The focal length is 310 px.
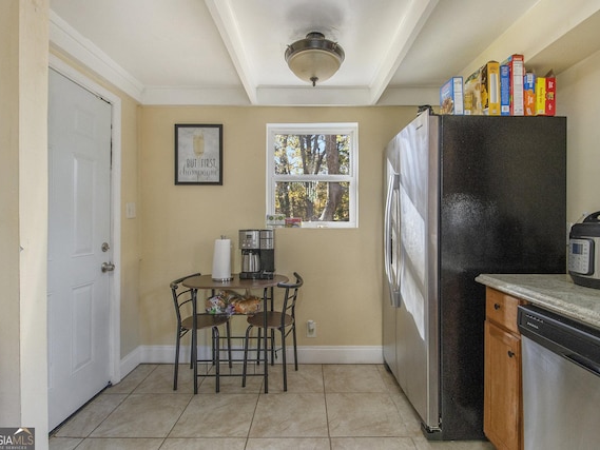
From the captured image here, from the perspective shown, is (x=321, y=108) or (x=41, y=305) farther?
(x=321, y=108)

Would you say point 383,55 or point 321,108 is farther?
point 321,108

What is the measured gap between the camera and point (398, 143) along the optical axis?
2108mm

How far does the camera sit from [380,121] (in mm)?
2649

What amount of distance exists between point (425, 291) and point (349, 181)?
52.5 inches

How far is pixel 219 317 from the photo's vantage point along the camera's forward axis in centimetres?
242

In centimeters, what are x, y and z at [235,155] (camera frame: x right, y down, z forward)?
(-56, -61, 269)

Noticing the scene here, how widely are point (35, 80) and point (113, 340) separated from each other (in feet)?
6.41

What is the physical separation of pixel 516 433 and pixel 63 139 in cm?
285

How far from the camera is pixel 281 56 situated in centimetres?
214

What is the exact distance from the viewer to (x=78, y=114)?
2.02m

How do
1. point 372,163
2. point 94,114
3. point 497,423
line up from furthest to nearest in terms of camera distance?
point 372,163
point 94,114
point 497,423

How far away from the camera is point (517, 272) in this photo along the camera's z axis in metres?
1.65

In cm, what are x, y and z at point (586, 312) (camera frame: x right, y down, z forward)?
(93, 28, 98)

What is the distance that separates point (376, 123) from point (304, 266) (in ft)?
4.57

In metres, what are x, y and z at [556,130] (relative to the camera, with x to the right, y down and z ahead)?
(1.41, -0.52, 1.66)

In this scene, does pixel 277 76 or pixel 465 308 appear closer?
pixel 465 308

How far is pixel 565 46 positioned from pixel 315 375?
2583 millimetres

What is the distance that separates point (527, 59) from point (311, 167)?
164 centimetres

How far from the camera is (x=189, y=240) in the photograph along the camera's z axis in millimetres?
2696

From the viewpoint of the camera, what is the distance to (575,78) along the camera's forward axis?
1649mm

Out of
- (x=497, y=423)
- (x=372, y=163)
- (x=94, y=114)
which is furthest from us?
(x=372, y=163)

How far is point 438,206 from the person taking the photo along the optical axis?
5.34ft
